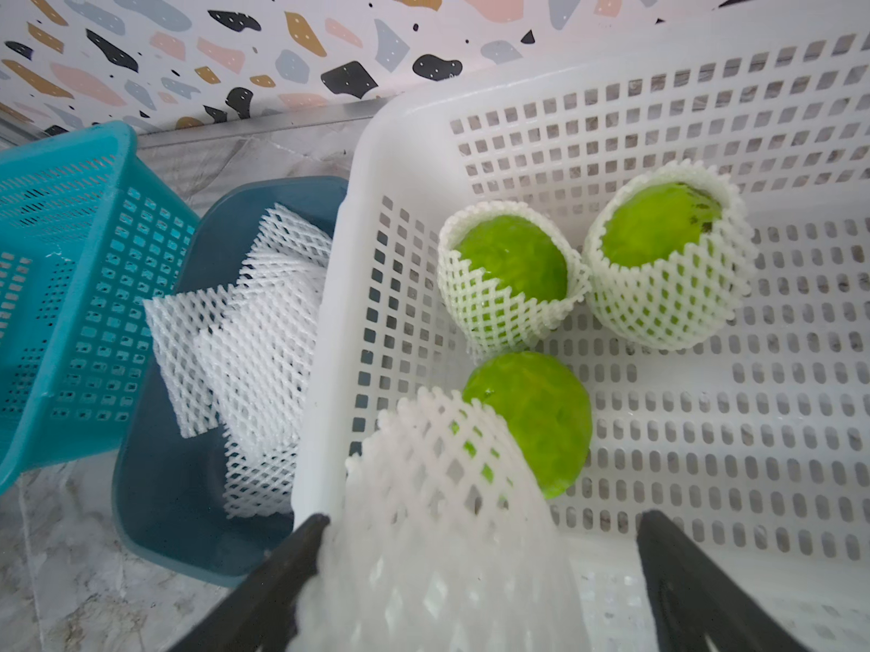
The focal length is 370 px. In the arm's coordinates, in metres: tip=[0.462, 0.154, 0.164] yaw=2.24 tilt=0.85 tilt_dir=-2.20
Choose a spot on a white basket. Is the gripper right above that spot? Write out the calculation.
White basket: at (819, 406)
Going straight down, the gripper lands at: (555, 494)
Error right in the picture: about 0.140 m
Error up in the picture: about 0.043 m
Picture right, in the arm's axes = (cos(yaw), sin(yaw)) = (cos(2.24), sin(2.24)) = (-0.620, 0.784)
Picture up, in the arm's axes = (-sin(yaw), cos(yaw)) = (-0.784, -0.620)
Move = error right * picture right + error up * picture up = 0.140 * (-0.620, 0.784) + 0.043 * (-0.784, -0.620) = (-0.121, 0.083) m
Target = tip + move = (0.462, 0.154) + (-0.121, 0.083) = (0.341, 0.237) m
Distance to move = sqrt((-0.121)^2 + 0.083^2) = 0.147 m
Lined up (within 0.02 m)? 0.147 >= 0.02, so no
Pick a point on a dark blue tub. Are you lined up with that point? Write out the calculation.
Dark blue tub: at (169, 508)
Going straight down, the gripper lands at: (555, 494)
Error right in the picture: about -0.261 m
Error up in the picture: about -0.014 m
Picture right, in the arm's axes = (cos(yaw), sin(yaw)) = (cos(2.24), sin(2.24)) = (-0.620, 0.784)
Picture up, in the arm's axes = (-sin(yaw), cos(yaw)) = (-0.784, -0.620)
Move = error right * picture right + error up * picture up = -0.261 * (-0.620, 0.784) + (-0.014) * (-0.784, -0.620) = (0.173, -0.196) m
Target = tip + move = (0.462, 0.154) + (0.173, -0.196) = (0.635, -0.042) m
Distance to move = sqrt(0.173^2 + (-0.196)^2) = 0.261 m
Lined up (within 0.02 m)? 0.261 >= 0.02, so no
